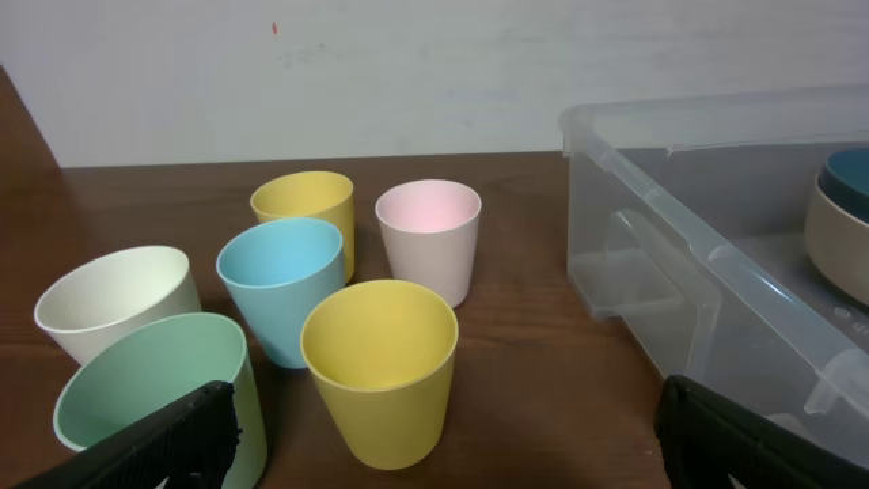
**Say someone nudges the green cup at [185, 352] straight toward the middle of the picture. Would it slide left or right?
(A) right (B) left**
(A)

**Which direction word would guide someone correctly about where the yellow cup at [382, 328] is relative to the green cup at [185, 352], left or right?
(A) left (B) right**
(B)

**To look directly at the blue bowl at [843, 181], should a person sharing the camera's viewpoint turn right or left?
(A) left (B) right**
(B)

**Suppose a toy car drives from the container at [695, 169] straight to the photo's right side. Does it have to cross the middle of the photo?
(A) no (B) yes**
(A)

